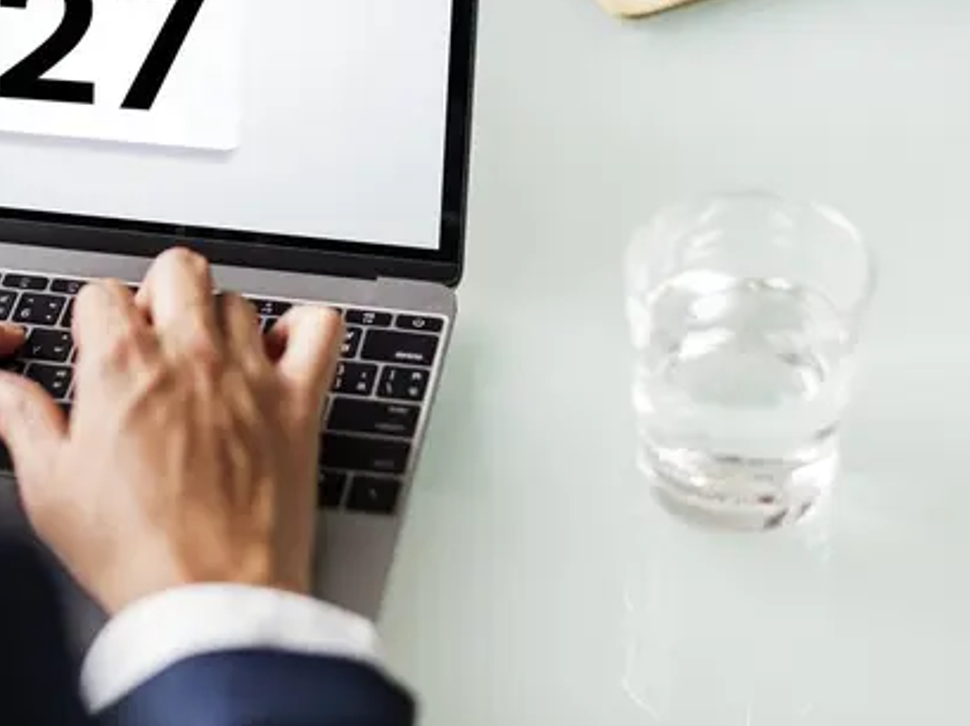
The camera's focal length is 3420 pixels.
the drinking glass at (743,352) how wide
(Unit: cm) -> 8.3 centimeters.
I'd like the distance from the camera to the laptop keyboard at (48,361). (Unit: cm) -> 128.3 centimeters.
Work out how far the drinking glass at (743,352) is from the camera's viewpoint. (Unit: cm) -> 129.8 centimeters.
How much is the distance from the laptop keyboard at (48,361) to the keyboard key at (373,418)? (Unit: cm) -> 12.5 centimeters.
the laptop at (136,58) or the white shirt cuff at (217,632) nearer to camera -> The white shirt cuff.
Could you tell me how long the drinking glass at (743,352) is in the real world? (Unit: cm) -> 12.6 centimeters.
